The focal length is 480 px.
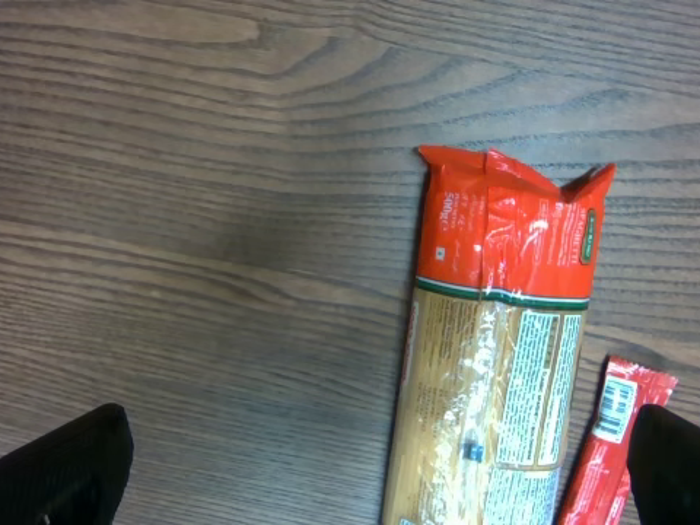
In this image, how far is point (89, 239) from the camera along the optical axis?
25.7cm

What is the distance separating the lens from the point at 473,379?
214mm

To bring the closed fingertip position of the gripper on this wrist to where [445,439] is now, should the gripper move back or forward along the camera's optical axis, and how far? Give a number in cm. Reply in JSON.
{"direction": "forward", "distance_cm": 12.7}

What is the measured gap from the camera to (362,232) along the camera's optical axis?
0.245 m

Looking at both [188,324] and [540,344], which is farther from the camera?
[188,324]

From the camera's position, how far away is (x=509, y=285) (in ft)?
0.673

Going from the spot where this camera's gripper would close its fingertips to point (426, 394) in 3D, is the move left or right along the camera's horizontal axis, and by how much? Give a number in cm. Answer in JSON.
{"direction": "right", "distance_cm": 3.3}

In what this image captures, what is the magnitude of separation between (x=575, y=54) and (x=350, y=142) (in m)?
0.119

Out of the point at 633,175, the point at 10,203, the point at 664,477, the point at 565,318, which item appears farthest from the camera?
the point at 10,203

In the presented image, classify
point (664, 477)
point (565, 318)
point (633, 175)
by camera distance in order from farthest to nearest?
point (633, 175) → point (565, 318) → point (664, 477)

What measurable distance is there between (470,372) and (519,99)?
13.6cm

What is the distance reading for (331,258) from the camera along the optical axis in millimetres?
248

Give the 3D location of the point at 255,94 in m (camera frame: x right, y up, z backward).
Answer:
(-0.047, 0.085, -0.241)

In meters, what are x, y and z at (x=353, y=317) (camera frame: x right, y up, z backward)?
(0.002, -0.029, -0.251)

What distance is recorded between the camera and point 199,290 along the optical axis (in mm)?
256

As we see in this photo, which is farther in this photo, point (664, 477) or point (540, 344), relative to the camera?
point (540, 344)

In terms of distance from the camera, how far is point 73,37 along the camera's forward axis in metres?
0.245

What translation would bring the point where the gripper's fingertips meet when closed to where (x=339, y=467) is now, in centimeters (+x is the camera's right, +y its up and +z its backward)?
(-1.0, -7.9, -16.6)

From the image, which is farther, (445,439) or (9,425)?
(9,425)

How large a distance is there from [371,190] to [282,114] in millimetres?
59

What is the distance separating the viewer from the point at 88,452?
0.281 ft

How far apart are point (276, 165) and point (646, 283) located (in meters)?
0.201

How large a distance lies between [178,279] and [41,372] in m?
0.096

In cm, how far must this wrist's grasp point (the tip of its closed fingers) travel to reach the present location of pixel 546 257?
14.0

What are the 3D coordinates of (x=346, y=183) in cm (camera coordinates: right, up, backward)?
(-0.2, 4.1, -24.3)

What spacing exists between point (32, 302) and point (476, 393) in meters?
0.238

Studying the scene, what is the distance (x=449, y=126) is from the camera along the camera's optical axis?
235 mm
